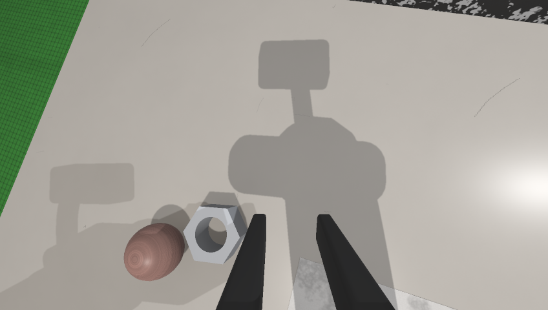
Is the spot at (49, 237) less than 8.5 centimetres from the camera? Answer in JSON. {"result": false}
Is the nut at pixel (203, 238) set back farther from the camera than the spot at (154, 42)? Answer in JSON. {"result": false}
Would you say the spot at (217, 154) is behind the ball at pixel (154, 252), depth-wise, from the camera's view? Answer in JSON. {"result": true}
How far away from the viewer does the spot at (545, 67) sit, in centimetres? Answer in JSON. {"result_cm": 14.7}
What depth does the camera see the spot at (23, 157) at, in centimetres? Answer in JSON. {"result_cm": 136.2}
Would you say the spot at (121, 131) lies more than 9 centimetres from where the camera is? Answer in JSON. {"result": true}
